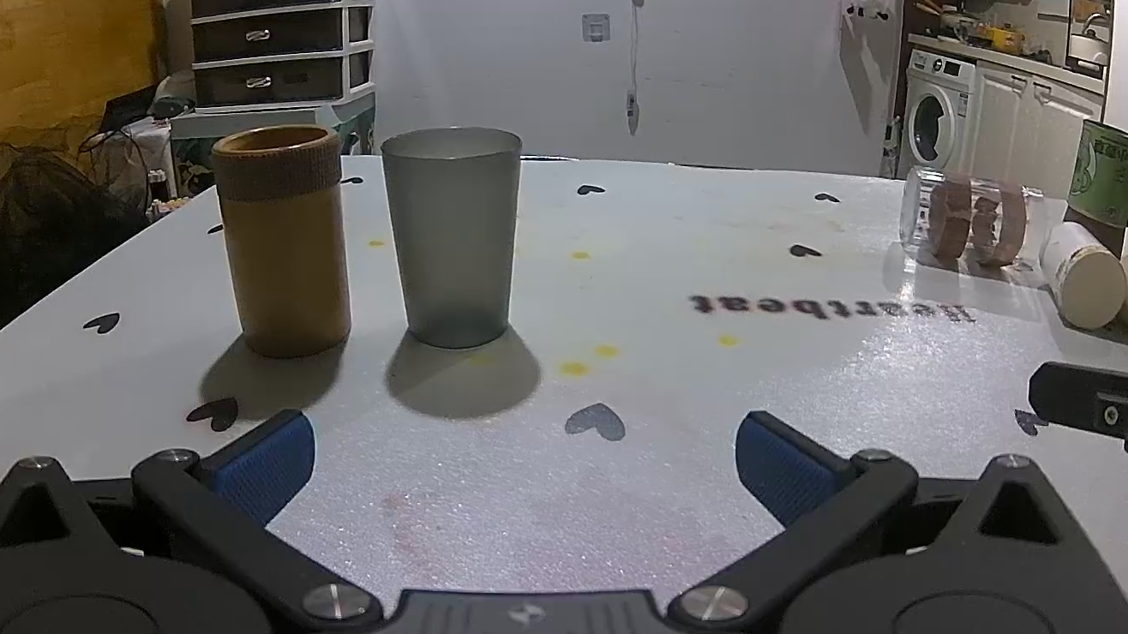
**Question:** need width of the frosted grey cup seen at column 452, row 181
A. 1.3 centimetres
B. 6.4 centimetres
C. 3.8 centimetres
D. 2.3 centimetres
**Answer:** B

**Question:** how long is the frosted grey cup seen at column 452, row 181 actually, not in the image
A. 6.0 centimetres
B. 12.5 centimetres
**Answer:** B

**Question:** How far do you reckon the frosted grey cup seen at column 452, row 181 is from the tan cup seen at column 276, row 177?
A. 5.2 centimetres
B. 3.0 centimetres
C. 15.5 centimetres
D. 9.0 centimetres
**Answer:** D

